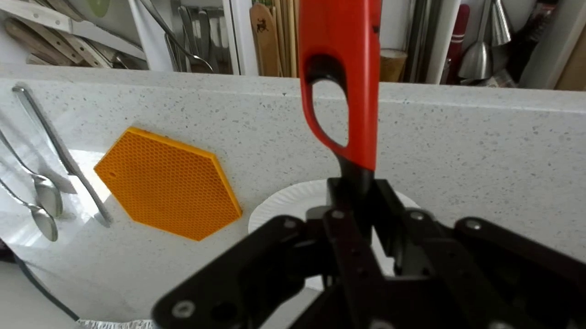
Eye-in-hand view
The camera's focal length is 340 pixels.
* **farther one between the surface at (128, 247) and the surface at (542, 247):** The surface at (128, 247)
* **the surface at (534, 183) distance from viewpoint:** 329mm
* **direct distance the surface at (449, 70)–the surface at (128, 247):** 531mm
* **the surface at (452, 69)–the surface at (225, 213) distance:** 331mm
